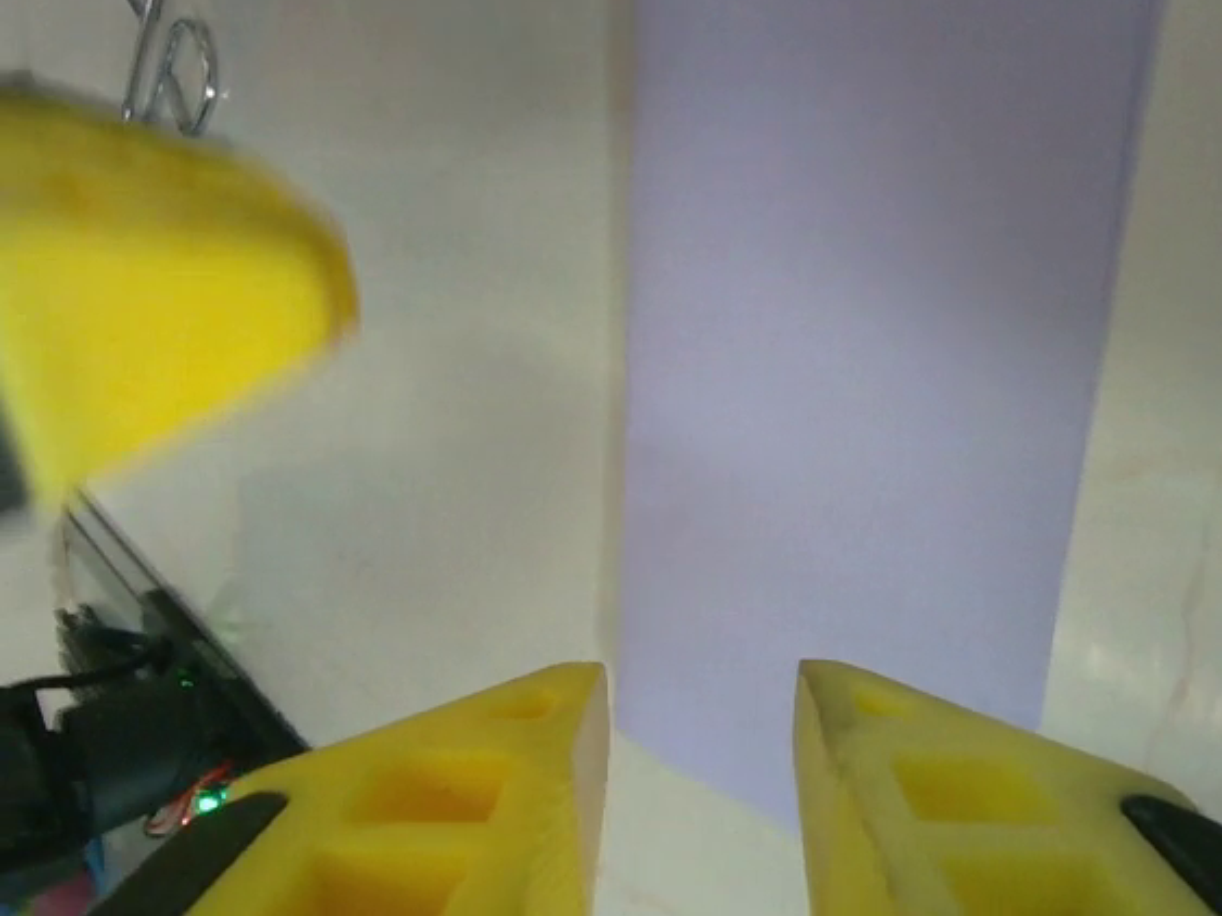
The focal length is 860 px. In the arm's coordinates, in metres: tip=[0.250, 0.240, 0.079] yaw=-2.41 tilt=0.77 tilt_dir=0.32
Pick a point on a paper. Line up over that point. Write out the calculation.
Paper: pixel (890, 315)
Going straight down, the gripper lands at: (973, 542)
Gap right in the picture ≈ -0.017 m
Gap up in the picture ≈ 0.038 m
Picture right, in the arm's axes = (cos(yaw), sin(yaw)) = (cos(-2.41), sin(-2.41)) = (-0.744, -0.668)
Picture up, in the arm's axes = (-sin(yaw), cos(yaw)) = (0.668, -0.744)
Move = gap right · picture right + gap up · picture up = -0.017 · (-0.744, -0.668) + 0.038 · (0.668, -0.744) = (0.038, -0.017) m
New position = tip + move = (0.250, 0.240) + (0.038, -0.017) = (0.288, 0.223) m
Length of the move = √(0.038² + (-0.017)²) = 0.042 m
Already lined up (within 0.02 m)? 0.042 ≥ 0.02, so no
